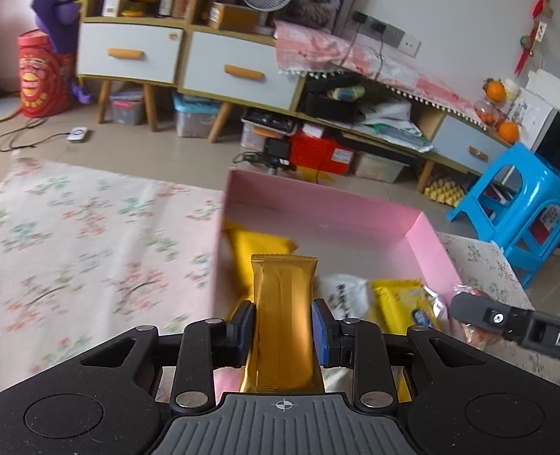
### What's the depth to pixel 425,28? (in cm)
101.8cm.

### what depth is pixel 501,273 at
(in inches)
16.7in.

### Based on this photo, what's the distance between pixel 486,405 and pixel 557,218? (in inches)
73.2in.

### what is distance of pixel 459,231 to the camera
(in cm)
114.7cm.

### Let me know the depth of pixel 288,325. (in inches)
5.6in.

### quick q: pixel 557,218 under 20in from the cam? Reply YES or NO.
NO.

